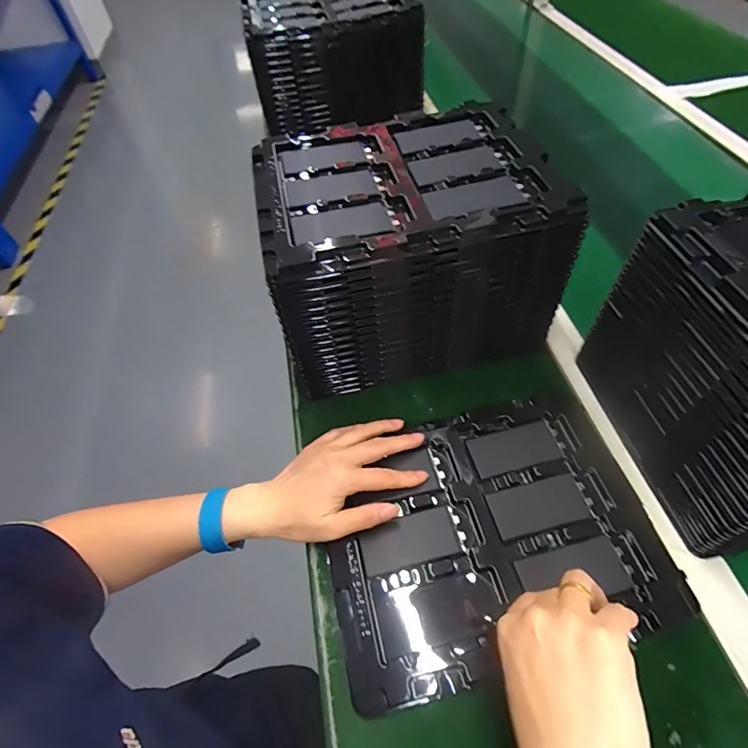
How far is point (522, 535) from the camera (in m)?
0.380
